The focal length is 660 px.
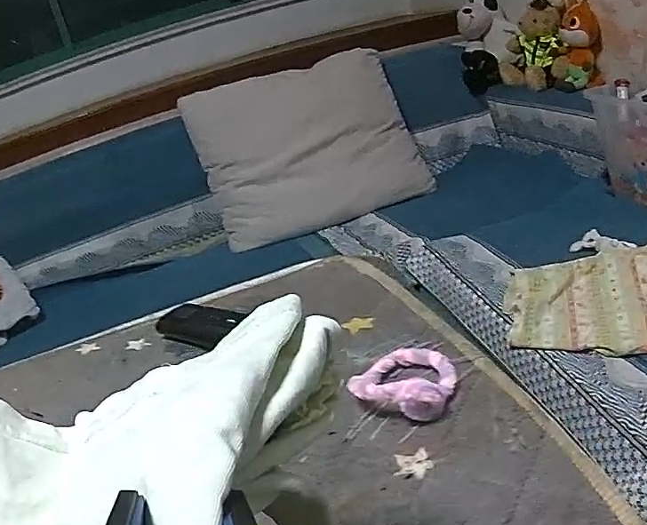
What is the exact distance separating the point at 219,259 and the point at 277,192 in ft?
0.79

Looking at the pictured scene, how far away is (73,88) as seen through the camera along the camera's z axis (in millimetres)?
2388

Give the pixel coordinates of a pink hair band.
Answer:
(405,386)

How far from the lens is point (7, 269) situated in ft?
5.34

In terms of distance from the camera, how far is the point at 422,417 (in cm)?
36.7

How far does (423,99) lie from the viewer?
1995 millimetres

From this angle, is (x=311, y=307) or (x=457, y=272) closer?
(x=311, y=307)

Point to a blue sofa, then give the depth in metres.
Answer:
(107, 178), 1.834 metres

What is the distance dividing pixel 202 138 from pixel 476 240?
833 mm

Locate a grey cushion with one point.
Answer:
(303, 147)

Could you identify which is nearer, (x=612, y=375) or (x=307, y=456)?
(x=307, y=456)

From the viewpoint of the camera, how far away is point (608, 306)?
1009 millimetres

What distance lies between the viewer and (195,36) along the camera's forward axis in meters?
2.49

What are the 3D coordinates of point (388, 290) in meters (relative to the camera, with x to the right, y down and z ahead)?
(0.055, 0.022, 0.548)

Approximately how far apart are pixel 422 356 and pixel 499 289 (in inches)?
32.00

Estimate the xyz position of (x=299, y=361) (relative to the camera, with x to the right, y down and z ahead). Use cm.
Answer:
(-0.7, 2.8, 18.2)

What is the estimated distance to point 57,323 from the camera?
1580 millimetres

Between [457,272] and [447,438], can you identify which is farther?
[457,272]

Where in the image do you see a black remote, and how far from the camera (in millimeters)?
[201,324], 527 millimeters

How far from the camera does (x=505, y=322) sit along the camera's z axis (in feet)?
3.55

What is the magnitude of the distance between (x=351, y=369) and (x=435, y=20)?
2.13m
